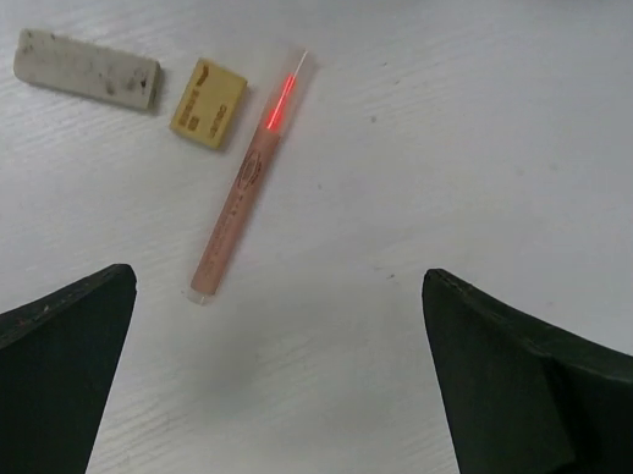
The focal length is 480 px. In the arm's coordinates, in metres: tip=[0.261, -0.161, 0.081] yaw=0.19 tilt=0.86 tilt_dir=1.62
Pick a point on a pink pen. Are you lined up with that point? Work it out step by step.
Pink pen: pixel (243, 183)
Where the gripper would land if lowered straight down: (257, 255)
Error right in the image ≈ -0.006 m
Error up in the image ≈ 0.032 m
Image right, in the arm's axes = (cos(yaw), sin(yaw)) = (cos(0.19), sin(0.19)) = (0.982, 0.189)
Image up, in the arm's axes = (-sin(yaw), cos(yaw)) = (-0.189, 0.982)
Move = error right × image right + error up × image up = -0.006 × (0.982, 0.189) + 0.032 × (-0.189, 0.982) = (-0.012, 0.030) m
New position = tip + move = (0.261, -0.161) + (-0.012, 0.030) = (0.249, -0.131) m
Length of the move = √((-0.012)² + 0.030²) = 0.032 m
Lined up (within 0.02 m)? 0.032 ≥ 0.02, so no
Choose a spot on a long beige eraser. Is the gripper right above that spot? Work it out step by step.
Long beige eraser: pixel (87, 70)
Where the gripper would land if lowered straight down: (257, 255)
Error right in the image ≈ -0.069 m
Error up in the image ≈ 0.076 m
Image right, in the arm's axes = (cos(yaw), sin(yaw)) = (cos(0.19), sin(0.19)) = (0.982, 0.189)
Image up, in the arm's axes = (-sin(yaw), cos(yaw)) = (-0.189, 0.982)
Move = error right × image right + error up × image up = -0.069 × (0.982, 0.189) + 0.076 × (-0.189, 0.982) = (-0.082, 0.062) m
New position = tip + move = (0.261, -0.161) + (-0.082, 0.062) = (0.179, -0.099) m
Length of the move = √((-0.082)² + 0.062²) = 0.103 m
Lined up (within 0.02 m)? 0.103 ≥ 0.02, so no
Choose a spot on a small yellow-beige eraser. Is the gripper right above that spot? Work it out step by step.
Small yellow-beige eraser: pixel (209, 103)
Where the gripper would land if lowered straight down: (257, 255)
Error right in the image ≈ -0.020 m
Error up in the image ≈ 0.064 m
Image right, in the arm's axes = (cos(yaw), sin(yaw)) = (cos(0.19), sin(0.19)) = (0.982, 0.189)
Image up, in the arm's axes = (-sin(yaw), cos(yaw)) = (-0.189, 0.982)
Move = error right × image right + error up × image up = -0.020 × (0.982, 0.189) + 0.064 × (-0.189, 0.982) = (-0.032, 0.059) m
New position = tip + move = (0.261, -0.161) + (-0.032, 0.059) = (0.229, -0.102) m
Length of the move = √((-0.032)² + 0.059²) = 0.067 m
Lined up (within 0.02 m)? 0.067 ≥ 0.02, so no
